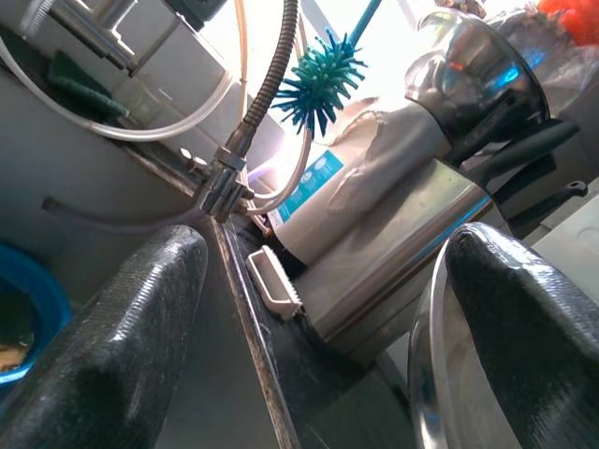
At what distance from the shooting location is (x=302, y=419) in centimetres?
26.3

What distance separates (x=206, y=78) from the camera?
0.42 m

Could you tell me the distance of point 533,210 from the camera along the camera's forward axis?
1.325 ft

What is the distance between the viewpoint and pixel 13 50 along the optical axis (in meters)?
0.31

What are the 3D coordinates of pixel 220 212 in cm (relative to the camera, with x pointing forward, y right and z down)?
(30.3, -6.8, -0.7)

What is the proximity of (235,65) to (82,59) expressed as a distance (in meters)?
0.16

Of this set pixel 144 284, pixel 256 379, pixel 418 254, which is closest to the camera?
pixel 144 284

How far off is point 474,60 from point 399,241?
0.684 feet

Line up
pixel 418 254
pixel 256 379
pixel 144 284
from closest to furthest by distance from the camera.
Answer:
pixel 144 284
pixel 256 379
pixel 418 254

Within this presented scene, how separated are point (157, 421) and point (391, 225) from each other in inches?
13.46

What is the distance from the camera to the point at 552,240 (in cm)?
56.7

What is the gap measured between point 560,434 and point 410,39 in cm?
47.0

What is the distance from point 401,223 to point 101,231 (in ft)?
1.11

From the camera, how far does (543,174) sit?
1.313 ft

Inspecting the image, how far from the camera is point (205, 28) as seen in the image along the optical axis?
0.41 m

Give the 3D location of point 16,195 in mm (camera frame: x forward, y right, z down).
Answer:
(371, -292, -26)

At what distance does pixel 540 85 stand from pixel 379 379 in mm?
371

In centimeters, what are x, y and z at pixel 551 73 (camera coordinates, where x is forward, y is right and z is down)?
(36.2, 24.6, -14.6)

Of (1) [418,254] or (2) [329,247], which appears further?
(2) [329,247]

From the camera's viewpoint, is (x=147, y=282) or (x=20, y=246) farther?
(x=20, y=246)

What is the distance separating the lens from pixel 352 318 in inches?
14.99

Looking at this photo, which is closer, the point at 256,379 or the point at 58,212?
the point at 256,379

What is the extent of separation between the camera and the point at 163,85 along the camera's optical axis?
0.40 meters
